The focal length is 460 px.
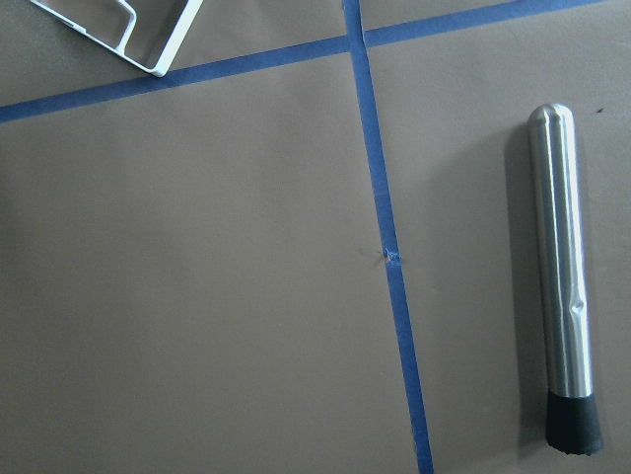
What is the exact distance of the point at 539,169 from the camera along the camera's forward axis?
0.880ft

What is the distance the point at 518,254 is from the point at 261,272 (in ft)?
0.532

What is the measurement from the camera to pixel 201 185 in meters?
0.293

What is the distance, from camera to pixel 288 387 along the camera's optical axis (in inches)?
12.04

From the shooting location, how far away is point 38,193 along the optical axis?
0.982 ft

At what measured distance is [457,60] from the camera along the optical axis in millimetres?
275

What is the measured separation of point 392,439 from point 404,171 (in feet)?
0.581

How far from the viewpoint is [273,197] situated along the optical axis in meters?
0.291

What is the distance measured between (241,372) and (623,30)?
31.6 cm

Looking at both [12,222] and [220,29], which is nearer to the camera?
[220,29]

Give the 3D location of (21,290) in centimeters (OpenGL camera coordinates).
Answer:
(-19.9, -3.4, -30.8)

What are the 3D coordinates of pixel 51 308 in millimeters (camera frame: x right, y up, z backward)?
(-178, -46, -308)

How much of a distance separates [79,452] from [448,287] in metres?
0.278

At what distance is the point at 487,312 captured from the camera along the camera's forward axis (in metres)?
0.292

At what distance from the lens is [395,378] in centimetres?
30.1

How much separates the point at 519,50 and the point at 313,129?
0.429 feet

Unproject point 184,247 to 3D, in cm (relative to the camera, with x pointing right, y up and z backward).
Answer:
(-8.5, -0.5, -29.8)

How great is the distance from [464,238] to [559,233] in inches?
2.08

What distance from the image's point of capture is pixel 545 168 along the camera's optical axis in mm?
265

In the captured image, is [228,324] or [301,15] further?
[228,324]
